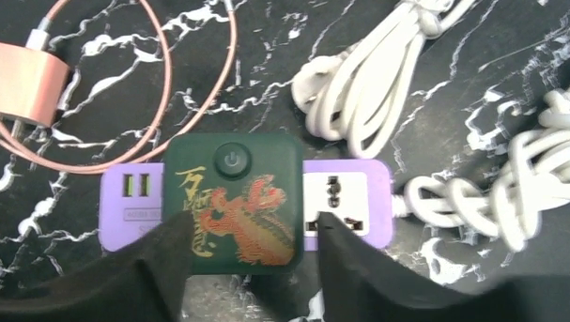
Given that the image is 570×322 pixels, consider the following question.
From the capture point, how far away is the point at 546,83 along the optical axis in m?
0.259

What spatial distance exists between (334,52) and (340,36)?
1.2cm

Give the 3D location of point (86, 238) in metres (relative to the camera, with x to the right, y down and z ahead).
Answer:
(-0.123, 0.048, 0.246)

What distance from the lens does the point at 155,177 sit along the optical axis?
22.1cm

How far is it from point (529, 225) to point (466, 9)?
14.2 cm

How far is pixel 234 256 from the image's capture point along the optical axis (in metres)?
0.153

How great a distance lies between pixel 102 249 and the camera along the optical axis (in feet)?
0.802

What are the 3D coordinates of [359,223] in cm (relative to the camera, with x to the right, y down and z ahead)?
(3.9, 3.3, 21.6)

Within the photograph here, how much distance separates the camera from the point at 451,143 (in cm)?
25.3

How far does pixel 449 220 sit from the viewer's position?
0.735 ft

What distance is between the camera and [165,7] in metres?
0.273

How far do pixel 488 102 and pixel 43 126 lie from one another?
280 mm

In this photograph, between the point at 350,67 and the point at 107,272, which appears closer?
the point at 107,272

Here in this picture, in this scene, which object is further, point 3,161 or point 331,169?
point 3,161

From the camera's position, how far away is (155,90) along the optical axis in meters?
0.262

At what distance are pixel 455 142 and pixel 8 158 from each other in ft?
0.930

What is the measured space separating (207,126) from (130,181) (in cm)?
6.1

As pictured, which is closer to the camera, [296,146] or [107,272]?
[107,272]

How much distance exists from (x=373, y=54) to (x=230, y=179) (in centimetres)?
11.7

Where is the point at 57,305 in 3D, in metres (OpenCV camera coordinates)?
(-0.036, 0.023, 0.062)

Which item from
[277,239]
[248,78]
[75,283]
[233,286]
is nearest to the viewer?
[75,283]

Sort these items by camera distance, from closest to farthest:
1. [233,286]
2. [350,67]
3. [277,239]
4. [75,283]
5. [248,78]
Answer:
[75,283]
[277,239]
[350,67]
[233,286]
[248,78]

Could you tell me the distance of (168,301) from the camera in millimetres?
124
